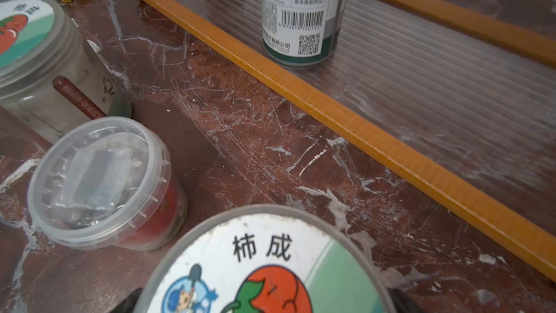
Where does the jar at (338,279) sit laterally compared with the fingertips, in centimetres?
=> right by 2.2 cm
